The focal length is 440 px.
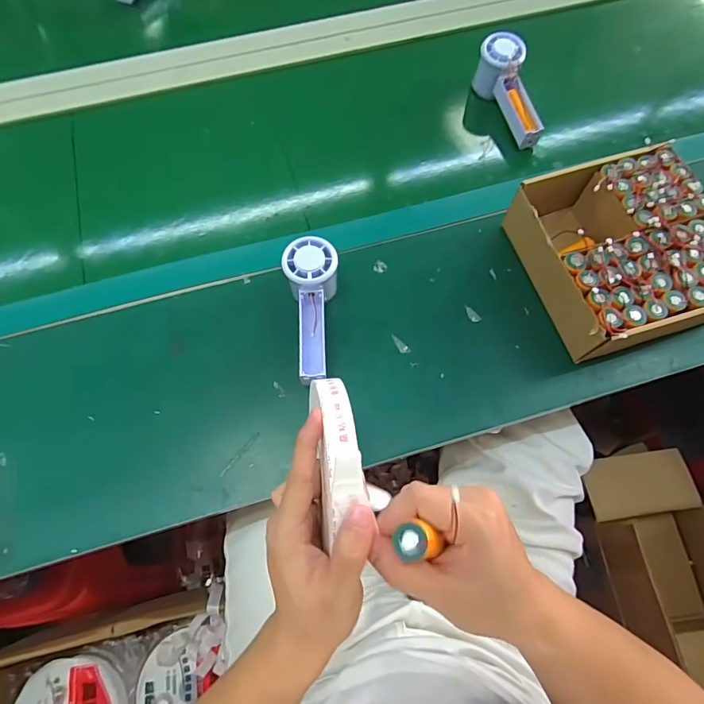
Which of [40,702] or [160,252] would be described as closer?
[160,252]

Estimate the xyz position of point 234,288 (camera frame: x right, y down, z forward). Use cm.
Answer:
(-13.5, -7.4, 51.1)

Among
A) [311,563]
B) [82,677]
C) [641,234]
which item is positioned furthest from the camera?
[82,677]

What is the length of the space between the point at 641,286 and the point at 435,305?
202 millimetres

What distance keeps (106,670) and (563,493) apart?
0.813m

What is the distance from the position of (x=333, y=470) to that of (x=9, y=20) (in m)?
1.224

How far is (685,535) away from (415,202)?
855 millimetres

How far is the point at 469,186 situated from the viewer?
1.881ft

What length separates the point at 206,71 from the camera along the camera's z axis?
69.1 cm

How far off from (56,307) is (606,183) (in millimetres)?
630

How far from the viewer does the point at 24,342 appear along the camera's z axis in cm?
49.4

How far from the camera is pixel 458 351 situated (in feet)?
1.596

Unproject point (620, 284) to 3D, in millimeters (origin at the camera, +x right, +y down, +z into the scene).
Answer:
(261, -66, 430)

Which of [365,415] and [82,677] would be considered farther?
[82,677]

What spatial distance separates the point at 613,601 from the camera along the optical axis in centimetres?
78.4

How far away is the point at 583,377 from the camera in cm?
47.4

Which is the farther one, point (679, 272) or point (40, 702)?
point (40, 702)

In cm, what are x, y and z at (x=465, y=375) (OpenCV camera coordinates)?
(12.2, 2.5, 47.7)

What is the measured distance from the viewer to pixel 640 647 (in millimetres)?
334

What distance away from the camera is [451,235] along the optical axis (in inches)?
21.34

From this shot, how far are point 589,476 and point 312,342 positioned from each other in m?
0.870

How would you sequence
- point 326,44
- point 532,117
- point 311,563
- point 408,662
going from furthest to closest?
point 326,44 → point 532,117 → point 408,662 → point 311,563

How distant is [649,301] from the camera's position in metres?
0.425
